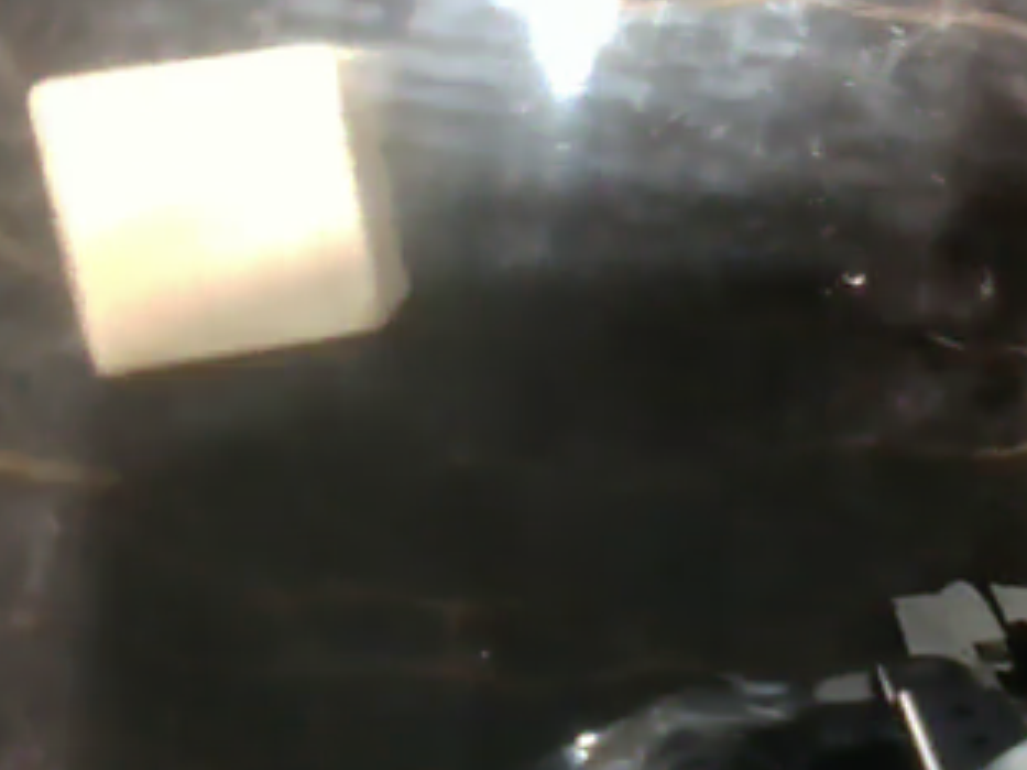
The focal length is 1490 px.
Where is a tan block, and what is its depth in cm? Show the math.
Pixel: (219, 190)
Edge pixels: (203, 62), (249, 352)
Size in pixels = √((249 − 203)² + (352 − 62)²) = 294 px
Physical size ≈ 5.0 cm
Depth = focal length × physical size ÷ size in pixels = 1490 × 5.0 ÷ 294 = 25.3 cm
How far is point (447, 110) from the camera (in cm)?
30.4
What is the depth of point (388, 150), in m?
0.303
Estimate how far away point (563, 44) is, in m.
0.304
